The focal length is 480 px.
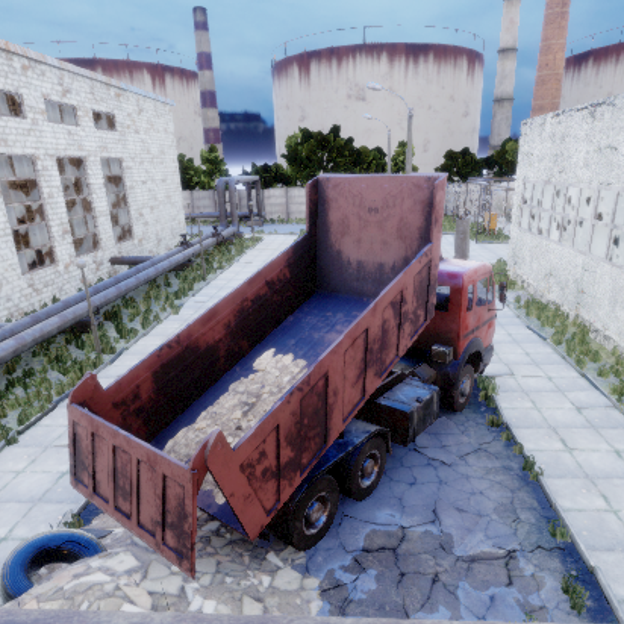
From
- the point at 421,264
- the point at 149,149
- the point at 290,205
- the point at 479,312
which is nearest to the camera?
the point at 421,264

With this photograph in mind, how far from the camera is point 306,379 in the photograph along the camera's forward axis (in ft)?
22.1

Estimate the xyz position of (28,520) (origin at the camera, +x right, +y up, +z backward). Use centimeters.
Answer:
(-531, -393, -899)

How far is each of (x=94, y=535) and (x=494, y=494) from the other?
740cm

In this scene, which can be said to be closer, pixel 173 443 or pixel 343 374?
pixel 343 374

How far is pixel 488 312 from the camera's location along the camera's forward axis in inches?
483

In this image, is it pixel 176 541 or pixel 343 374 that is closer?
pixel 176 541

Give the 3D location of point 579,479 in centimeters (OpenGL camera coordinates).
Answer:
(541, -340, -941)

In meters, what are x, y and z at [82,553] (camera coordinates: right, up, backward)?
(-3.56, -3.77, -7.39)

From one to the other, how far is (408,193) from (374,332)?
3197 mm

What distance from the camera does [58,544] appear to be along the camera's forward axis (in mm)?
7404

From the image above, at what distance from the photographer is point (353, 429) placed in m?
8.82

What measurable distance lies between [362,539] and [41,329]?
13.5 m

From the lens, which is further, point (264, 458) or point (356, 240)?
point (356, 240)

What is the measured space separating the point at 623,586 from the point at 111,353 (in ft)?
52.3

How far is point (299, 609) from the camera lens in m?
6.73

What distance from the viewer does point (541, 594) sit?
22.4ft

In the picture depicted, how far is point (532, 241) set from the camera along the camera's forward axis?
23388 millimetres

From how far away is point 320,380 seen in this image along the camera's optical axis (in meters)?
7.04

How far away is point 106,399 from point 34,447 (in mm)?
5326

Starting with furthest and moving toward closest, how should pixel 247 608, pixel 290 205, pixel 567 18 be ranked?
pixel 567 18 > pixel 290 205 > pixel 247 608

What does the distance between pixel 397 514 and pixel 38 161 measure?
23.6 meters

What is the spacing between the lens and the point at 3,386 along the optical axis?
15.0 metres
